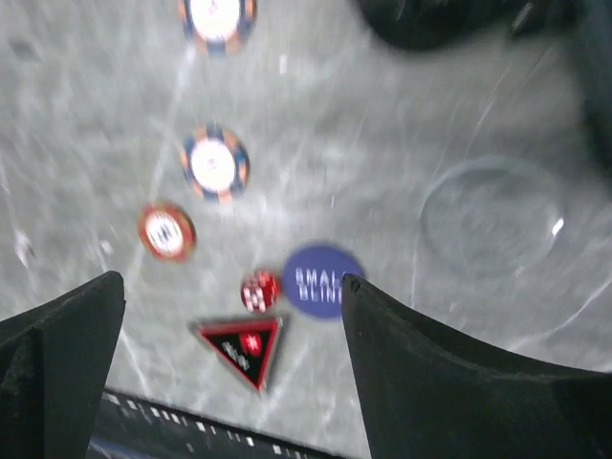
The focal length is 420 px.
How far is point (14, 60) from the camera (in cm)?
26.0
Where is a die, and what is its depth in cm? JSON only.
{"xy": [259, 290], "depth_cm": 24.9}
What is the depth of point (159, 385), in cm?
32.5
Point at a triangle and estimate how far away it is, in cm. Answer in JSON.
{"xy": [243, 347], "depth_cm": 27.1}
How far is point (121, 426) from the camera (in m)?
0.36
